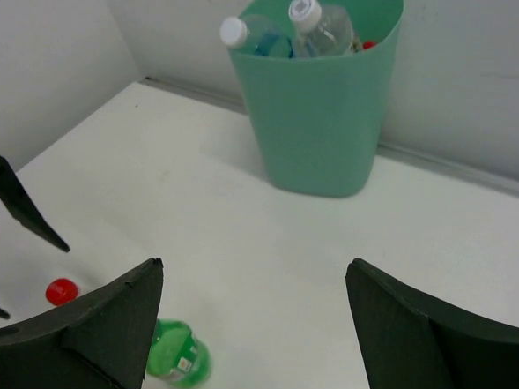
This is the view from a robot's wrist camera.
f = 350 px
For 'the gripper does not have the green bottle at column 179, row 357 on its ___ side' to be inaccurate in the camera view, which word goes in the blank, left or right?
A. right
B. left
B.
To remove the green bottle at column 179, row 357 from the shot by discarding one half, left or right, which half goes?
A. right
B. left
B.
